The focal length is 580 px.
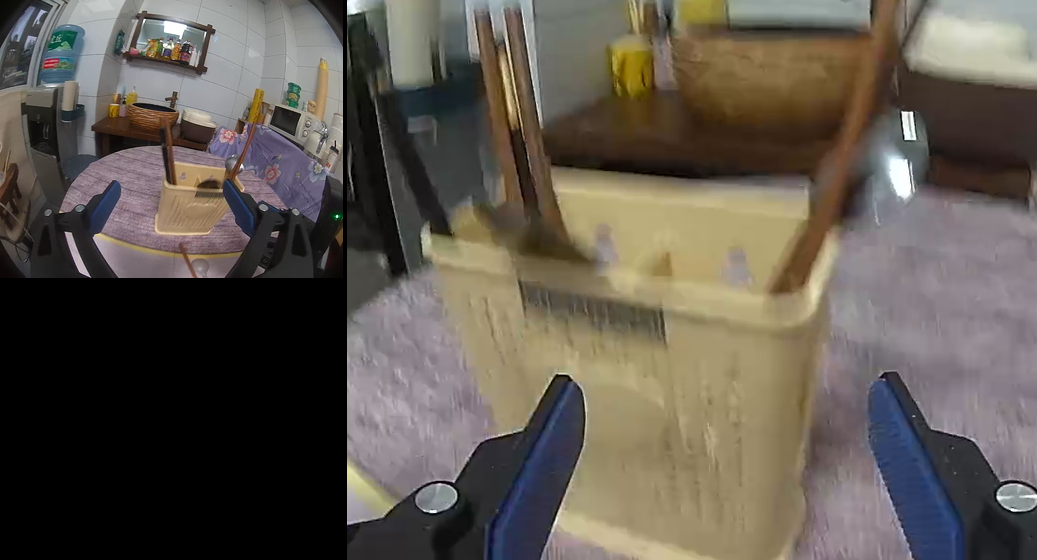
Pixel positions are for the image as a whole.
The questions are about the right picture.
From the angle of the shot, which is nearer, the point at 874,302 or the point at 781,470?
the point at 781,470

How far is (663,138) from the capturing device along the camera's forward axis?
845mm

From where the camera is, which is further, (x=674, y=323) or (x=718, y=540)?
(x=718, y=540)

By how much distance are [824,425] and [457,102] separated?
0.78 metres

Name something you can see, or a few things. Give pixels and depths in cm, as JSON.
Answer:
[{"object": "beige perforated utensil holder", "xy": [668, 373], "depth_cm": 17.4}]

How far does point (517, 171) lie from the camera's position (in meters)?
0.23

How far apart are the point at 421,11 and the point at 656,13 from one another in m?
0.56

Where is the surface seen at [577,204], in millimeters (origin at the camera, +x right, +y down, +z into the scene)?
(-49, -32, 242)

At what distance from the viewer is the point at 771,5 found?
1.10 m

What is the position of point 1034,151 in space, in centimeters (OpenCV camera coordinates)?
(45.2, -16.4, 65.6)

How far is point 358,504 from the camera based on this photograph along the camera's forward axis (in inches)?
10.56

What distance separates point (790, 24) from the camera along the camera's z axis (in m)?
1.01

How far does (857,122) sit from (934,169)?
1.999 feet

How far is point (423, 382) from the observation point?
14.25 inches

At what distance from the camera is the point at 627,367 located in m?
0.18

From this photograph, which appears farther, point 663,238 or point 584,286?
point 663,238

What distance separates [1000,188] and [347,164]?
100.8 centimetres

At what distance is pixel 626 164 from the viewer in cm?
90.8
